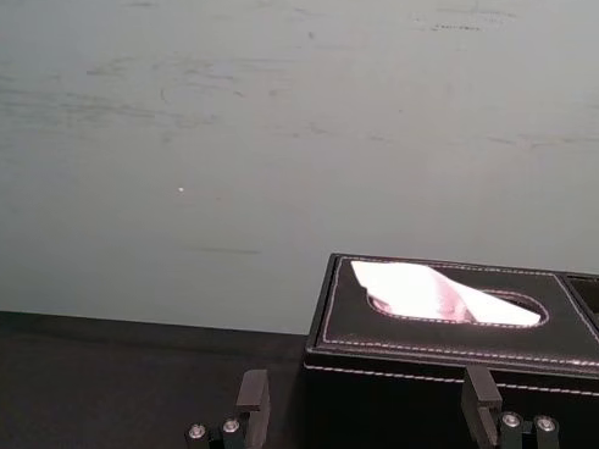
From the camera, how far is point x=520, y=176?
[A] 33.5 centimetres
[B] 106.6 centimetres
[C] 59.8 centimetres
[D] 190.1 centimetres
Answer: C
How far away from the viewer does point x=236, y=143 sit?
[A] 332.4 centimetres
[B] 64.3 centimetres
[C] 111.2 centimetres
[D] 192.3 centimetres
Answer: B
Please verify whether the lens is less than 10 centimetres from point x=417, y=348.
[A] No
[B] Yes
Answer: A
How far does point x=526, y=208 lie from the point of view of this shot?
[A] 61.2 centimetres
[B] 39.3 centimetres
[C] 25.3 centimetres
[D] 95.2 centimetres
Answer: A
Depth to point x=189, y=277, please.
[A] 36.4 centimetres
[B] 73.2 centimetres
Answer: B
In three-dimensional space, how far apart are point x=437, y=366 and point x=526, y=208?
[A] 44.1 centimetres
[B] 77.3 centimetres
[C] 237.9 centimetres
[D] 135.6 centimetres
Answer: A
